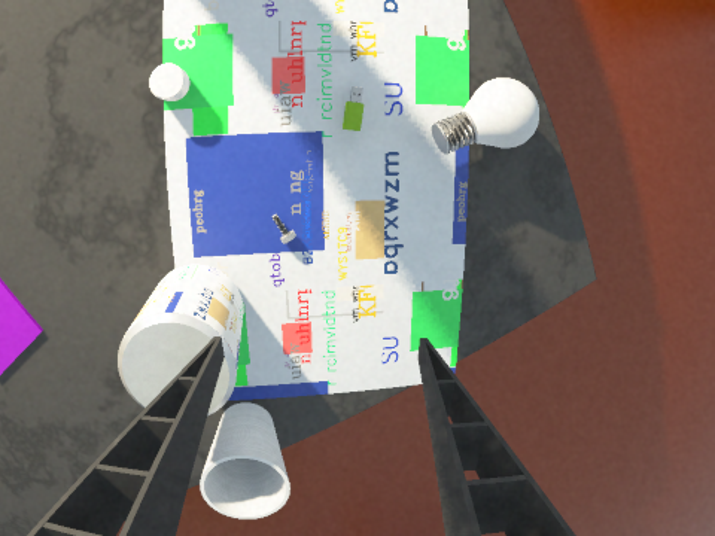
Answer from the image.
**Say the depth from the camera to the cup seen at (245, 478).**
35.9 cm

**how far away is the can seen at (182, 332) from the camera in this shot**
24.8 cm

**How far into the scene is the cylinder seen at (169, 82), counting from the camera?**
28.5 cm

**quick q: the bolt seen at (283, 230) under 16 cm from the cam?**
no

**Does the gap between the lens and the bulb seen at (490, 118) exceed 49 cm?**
no

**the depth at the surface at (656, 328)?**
139.1 cm

